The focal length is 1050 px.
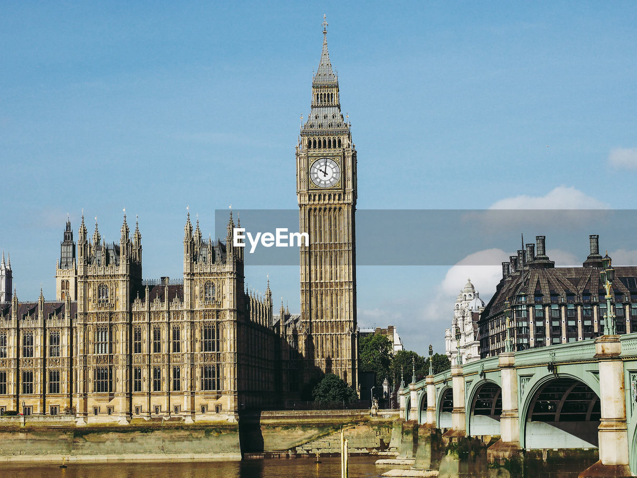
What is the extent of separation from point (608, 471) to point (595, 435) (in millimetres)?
18588

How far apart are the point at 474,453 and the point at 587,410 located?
1316cm

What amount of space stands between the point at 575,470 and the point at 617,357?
18.8m

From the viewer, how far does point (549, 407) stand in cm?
7112

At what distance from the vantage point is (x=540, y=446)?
217ft

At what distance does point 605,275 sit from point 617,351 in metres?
6.35

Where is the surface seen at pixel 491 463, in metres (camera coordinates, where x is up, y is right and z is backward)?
(-14.58, 11.26, -67.99)

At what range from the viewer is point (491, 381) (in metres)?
74.5

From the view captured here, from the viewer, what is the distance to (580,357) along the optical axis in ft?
174

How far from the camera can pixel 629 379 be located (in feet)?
159

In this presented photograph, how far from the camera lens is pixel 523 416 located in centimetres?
6474

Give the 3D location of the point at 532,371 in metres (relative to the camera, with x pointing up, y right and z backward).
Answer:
(-7.90, 12.77, -62.29)

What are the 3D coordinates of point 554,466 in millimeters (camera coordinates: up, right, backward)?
(-14147, 14673, -65058)

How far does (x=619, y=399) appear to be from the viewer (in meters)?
48.8

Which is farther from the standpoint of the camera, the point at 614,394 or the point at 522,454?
the point at 522,454

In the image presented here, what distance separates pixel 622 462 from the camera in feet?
161

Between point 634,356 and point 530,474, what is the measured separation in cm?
2085

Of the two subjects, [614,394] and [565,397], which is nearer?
[614,394]

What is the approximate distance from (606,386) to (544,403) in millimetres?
24388

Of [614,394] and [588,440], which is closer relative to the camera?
[614,394]

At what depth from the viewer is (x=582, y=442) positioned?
66.9m
